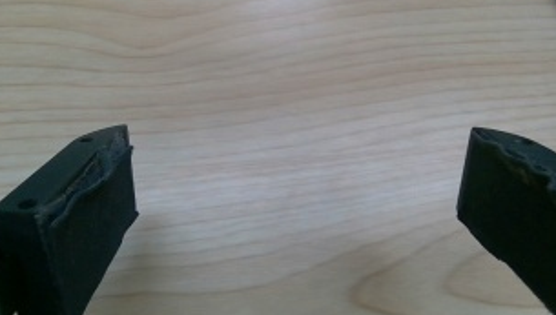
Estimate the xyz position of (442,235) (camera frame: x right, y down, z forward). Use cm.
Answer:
(5.0, 2.4, 12.5)

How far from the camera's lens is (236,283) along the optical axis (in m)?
0.110

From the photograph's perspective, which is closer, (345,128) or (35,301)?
(35,301)

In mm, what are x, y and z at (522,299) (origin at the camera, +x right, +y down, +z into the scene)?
(71, 41, 121)

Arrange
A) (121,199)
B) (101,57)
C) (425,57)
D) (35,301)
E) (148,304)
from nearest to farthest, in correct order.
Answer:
(35,301)
(121,199)
(148,304)
(101,57)
(425,57)

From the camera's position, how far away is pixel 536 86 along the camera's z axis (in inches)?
6.21

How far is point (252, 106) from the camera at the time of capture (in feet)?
0.443

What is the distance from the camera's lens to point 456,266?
4.79 inches

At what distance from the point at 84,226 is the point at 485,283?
112 millimetres

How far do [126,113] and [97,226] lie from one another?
62 mm

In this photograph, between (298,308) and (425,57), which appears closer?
(298,308)

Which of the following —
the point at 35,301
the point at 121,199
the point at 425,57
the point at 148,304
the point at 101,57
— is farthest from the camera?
the point at 425,57

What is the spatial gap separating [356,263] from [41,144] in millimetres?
102

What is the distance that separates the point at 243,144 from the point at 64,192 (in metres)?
0.070

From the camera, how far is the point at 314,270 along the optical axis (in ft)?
0.377

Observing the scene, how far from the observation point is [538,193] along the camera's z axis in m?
0.073

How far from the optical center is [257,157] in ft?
0.417

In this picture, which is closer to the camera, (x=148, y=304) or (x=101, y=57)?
(x=148, y=304)

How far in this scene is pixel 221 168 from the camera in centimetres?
12.4

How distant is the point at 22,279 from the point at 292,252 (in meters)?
0.071

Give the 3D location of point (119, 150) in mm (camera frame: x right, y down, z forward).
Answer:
(-34, -2, 83)

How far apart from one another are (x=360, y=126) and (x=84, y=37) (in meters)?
0.103

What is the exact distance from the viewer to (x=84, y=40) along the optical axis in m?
0.137
